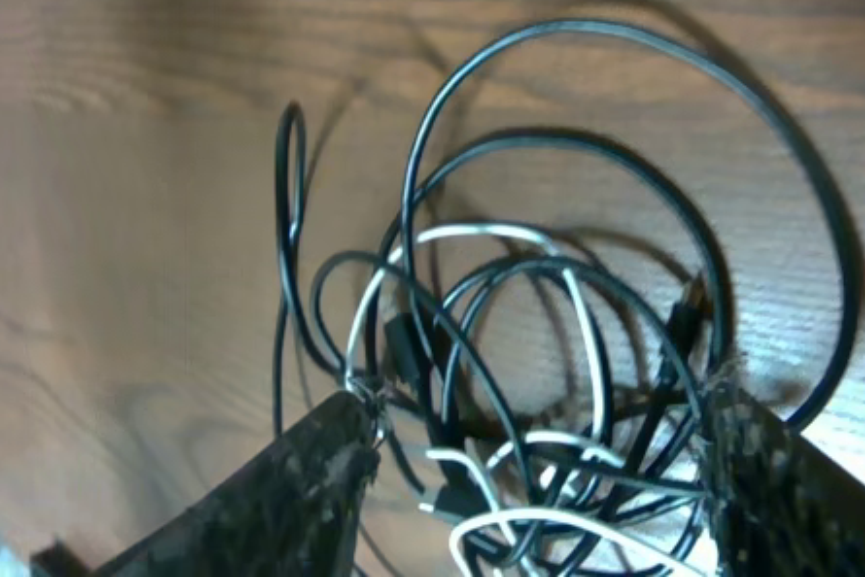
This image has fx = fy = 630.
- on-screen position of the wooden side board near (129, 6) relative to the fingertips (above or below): Above
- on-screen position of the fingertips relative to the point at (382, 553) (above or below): Above
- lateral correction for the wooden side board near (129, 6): Left
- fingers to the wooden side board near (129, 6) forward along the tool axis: 34.2 cm
